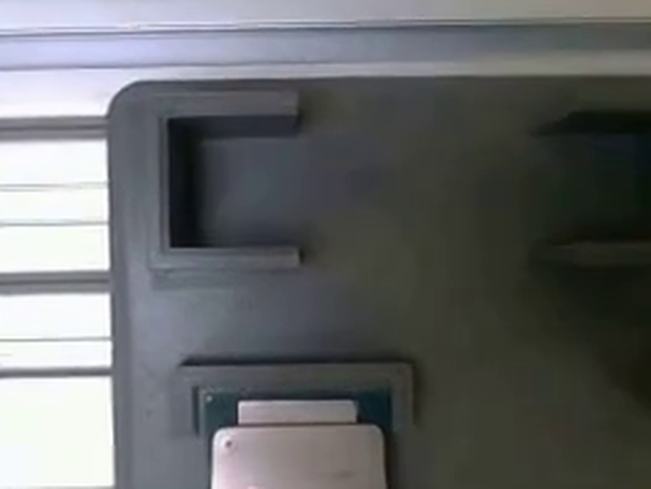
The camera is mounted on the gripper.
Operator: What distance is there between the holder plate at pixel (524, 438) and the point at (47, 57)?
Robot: 15.5 centimetres.
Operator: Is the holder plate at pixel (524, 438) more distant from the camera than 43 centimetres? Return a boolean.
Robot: False
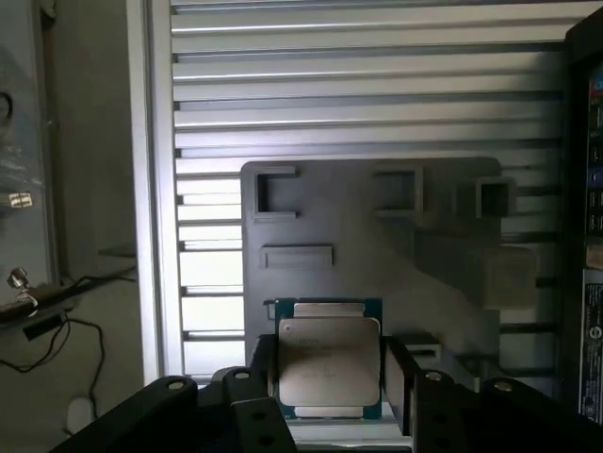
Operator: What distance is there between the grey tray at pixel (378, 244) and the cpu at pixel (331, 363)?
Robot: 17.8 centimetres.
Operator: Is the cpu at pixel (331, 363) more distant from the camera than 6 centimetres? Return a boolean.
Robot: True
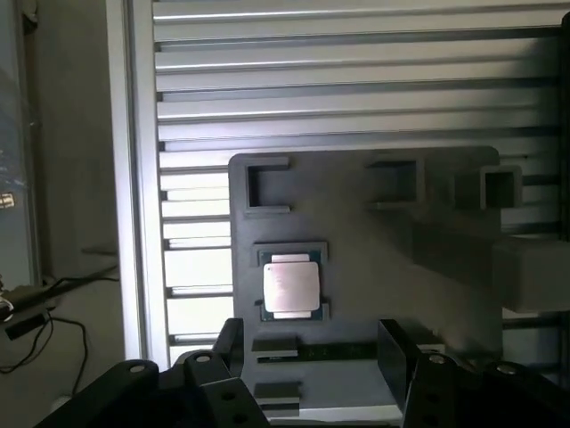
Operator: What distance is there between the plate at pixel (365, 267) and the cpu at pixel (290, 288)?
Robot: 6.2 centimetres.
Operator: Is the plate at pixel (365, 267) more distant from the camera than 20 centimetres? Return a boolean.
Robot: True
